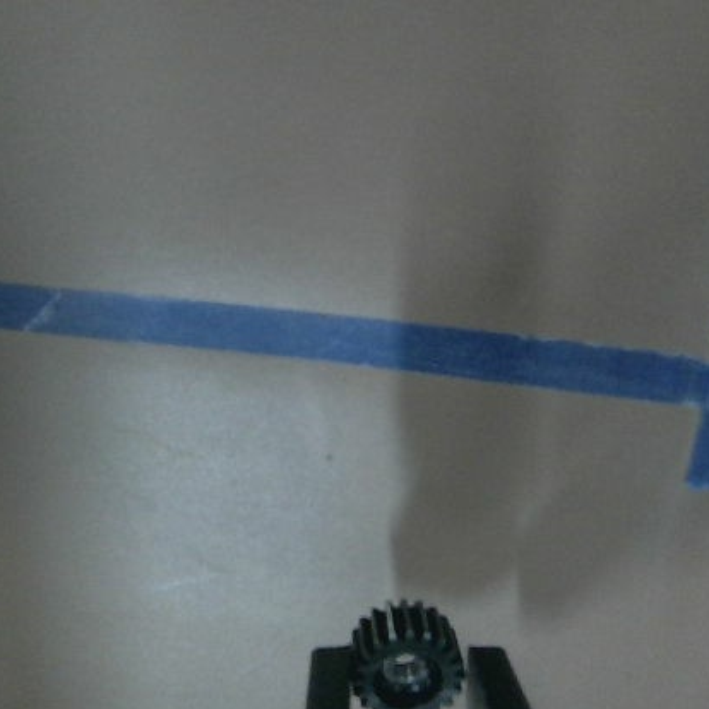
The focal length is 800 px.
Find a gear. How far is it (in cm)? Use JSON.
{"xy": [408, 663], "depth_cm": 15.6}
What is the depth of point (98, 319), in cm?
16.6
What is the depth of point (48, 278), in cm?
16.5
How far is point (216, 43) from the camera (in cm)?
14.5
